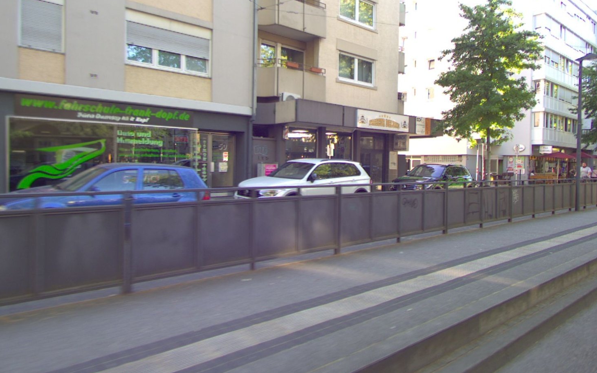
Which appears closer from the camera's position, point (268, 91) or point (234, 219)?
point (234, 219)

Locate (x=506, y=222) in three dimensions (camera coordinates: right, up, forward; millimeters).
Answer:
(4577, -759, 8966)

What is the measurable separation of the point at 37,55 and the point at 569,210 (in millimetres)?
15264

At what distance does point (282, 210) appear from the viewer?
5062 mm

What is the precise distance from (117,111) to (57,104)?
1545 millimetres

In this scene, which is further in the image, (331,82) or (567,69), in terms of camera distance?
(567,69)

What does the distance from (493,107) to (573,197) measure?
244 inches

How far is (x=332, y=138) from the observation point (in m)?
21.5

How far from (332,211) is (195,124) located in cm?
953

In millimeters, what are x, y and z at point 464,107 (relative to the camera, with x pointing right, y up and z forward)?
(7980, 3675, 19331)

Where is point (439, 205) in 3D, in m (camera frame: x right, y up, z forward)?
(2.56, -0.33, 7.38)

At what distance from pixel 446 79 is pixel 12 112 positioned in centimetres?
1669

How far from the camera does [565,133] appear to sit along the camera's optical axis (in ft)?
121

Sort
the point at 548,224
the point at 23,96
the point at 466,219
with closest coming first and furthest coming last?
the point at 466,219
the point at 548,224
the point at 23,96

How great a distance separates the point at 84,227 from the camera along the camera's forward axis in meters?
3.66

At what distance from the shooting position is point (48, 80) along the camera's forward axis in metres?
11.0

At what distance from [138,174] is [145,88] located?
5558 millimetres

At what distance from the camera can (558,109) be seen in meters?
35.0

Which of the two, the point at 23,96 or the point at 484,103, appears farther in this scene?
the point at 484,103

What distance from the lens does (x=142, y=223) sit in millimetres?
3973

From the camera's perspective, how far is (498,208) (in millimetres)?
8841

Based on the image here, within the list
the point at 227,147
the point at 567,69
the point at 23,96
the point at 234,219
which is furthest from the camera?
the point at 567,69

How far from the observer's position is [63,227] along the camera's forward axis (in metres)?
3.53
